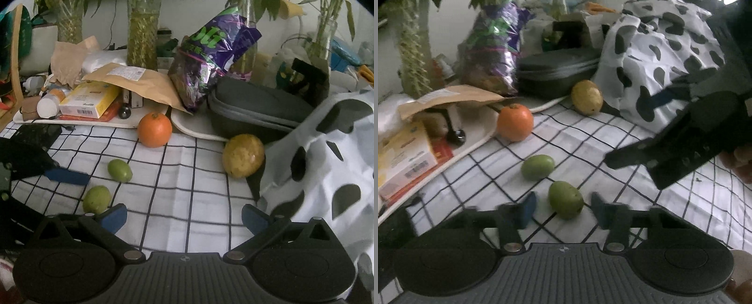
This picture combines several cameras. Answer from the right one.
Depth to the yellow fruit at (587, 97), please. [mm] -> About 266 millimetres.
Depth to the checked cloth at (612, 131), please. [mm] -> About 257 millimetres.
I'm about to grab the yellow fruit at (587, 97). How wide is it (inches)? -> About 2.0 inches.
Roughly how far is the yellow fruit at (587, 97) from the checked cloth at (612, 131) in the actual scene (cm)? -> About 6.7 centimetres.
